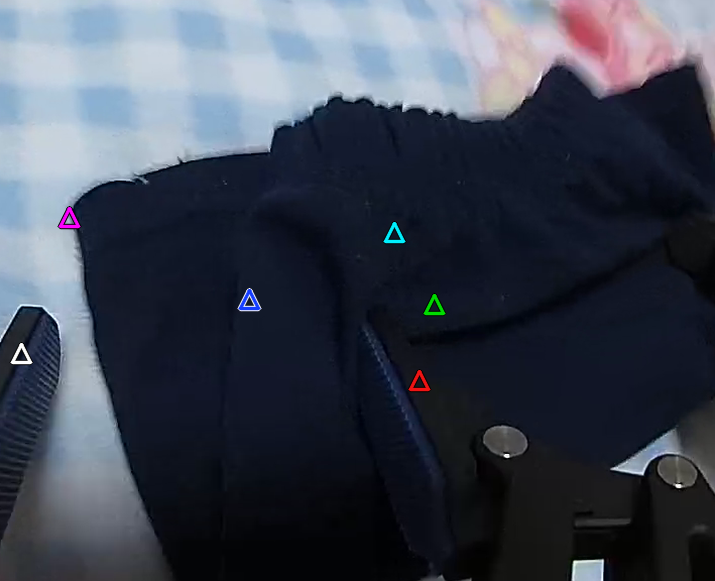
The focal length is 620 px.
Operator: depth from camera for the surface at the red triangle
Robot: 10.1 cm.
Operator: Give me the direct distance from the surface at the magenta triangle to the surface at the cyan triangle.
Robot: 7.6 cm.
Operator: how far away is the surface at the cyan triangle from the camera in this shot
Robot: 14.8 cm.
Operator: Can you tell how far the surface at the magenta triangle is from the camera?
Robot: 12.9 cm.
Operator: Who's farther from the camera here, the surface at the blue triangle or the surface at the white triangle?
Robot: The surface at the blue triangle.
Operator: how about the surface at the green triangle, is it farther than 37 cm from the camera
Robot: No.
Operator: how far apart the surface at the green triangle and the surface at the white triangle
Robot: 9.3 cm.
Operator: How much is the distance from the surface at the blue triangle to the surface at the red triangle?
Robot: 4.6 cm.
